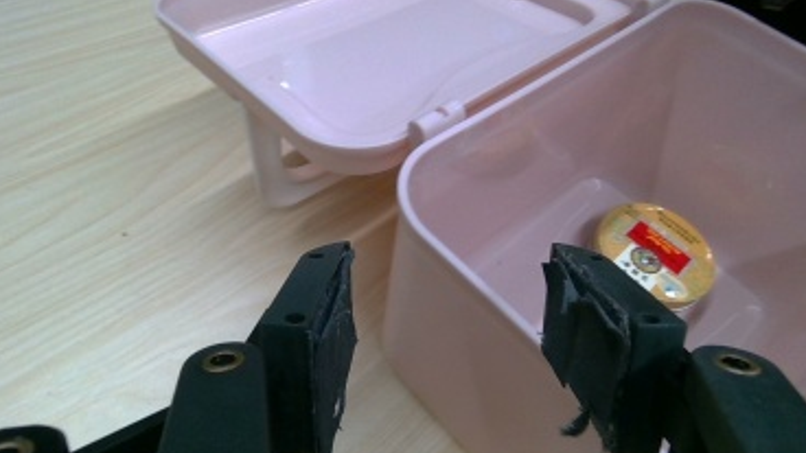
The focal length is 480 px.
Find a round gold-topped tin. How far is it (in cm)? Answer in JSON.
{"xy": [651, 241], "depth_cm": 27.8}
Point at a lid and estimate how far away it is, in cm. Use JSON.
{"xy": [355, 66], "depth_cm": 22.7}
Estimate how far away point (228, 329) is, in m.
0.244
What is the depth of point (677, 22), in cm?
23.6
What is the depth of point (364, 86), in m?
0.217
